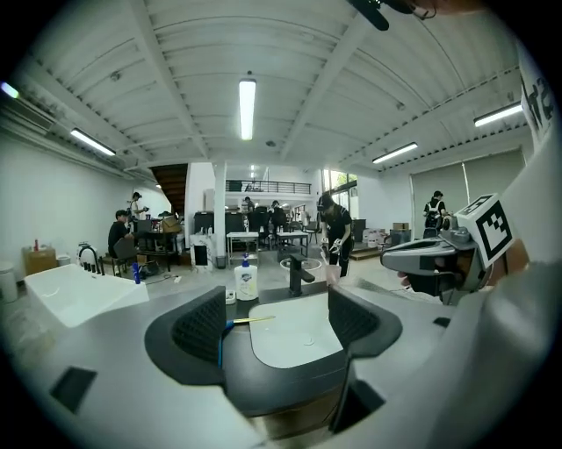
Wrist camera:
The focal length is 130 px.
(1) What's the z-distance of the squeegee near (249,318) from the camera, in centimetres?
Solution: 40.8 cm
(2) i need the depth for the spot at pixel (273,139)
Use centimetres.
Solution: 289.9 cm
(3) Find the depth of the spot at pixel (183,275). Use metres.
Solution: 2.411 m
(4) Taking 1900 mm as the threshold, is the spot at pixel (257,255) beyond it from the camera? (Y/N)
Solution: Y
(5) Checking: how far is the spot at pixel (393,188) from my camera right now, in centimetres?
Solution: 390.4 cm
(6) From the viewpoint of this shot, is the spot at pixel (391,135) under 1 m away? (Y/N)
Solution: N
